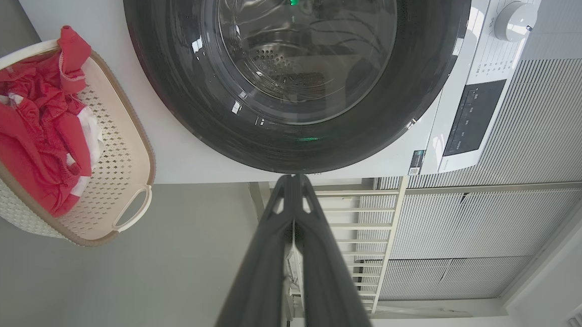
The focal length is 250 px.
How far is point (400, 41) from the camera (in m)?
0.366
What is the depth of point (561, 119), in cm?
141.2
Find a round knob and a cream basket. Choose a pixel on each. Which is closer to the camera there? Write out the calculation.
Round knob: at (519, 14), depth ≈ 33.9 cm
Cream basket: at (90, 225), depth ≈ 40.8 cm
Comparison: 33.9 < 40.8
Closer: round knob
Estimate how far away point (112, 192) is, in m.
0.477
